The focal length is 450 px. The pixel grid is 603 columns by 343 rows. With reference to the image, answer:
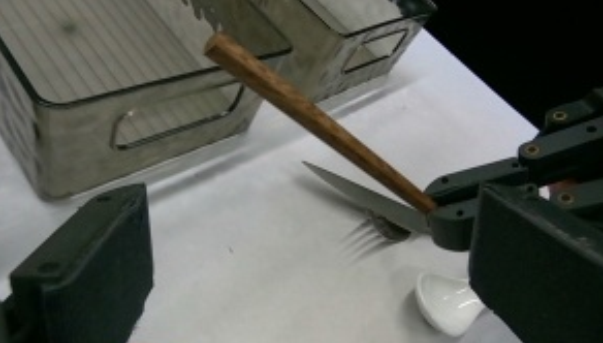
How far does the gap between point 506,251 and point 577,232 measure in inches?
0.54

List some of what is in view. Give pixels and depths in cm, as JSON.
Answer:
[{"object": "knife", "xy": [360, 197], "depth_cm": 31.7}, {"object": "small white spoon", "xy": [449, 302], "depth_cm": 29.0}, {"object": "bin", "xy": [98, 44], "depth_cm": 31.2}]

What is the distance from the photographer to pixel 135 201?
86 millimetres

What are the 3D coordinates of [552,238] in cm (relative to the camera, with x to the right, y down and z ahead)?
(4.2, 1.1, 7.7)

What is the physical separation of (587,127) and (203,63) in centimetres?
25.4

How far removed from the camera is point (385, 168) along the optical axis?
16.3 centimetres

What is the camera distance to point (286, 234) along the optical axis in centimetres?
28.5

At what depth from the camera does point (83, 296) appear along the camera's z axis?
0.216ft

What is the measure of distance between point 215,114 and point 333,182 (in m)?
0.093

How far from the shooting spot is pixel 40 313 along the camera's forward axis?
60mm

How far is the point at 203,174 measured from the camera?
28.6 cm

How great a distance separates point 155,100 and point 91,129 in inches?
1.35

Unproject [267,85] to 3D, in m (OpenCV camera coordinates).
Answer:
(-0.010, -0.025, 0.129)

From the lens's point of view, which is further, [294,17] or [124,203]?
[294,17]

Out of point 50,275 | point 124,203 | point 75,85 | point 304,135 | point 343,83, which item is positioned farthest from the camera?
point 343,83

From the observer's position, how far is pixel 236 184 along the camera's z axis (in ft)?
0.957

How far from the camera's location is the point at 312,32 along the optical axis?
31.9cm

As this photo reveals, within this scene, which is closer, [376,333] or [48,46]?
[376,333]
